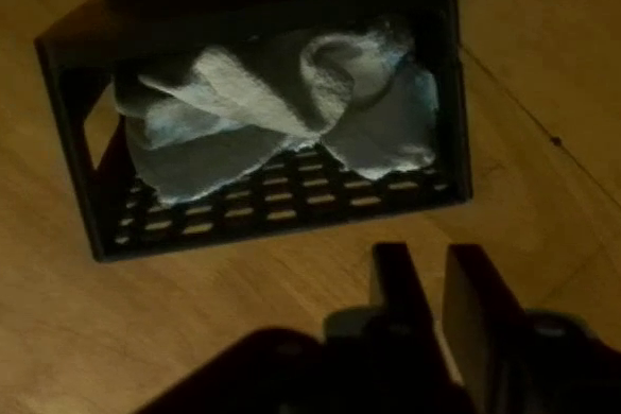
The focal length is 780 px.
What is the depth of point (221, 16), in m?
0.249
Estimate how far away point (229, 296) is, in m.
0.428
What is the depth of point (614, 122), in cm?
40.9
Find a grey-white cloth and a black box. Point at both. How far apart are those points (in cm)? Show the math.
Grey-white cloth: pixel (224, 106), depth ≈ 27.7 cm
Black box: pixel (153, 21), depth ≈ 25.3 cm
Gap in the image plane ≈ 3.3 cm
Depth gap = 27.7 - 25.3 = 2.4 cm
Distance = sqrt(gap in the image plane^2 + depth gap^2) = sqrt(3.3^2 + 2.4^2) = 4.1 cm
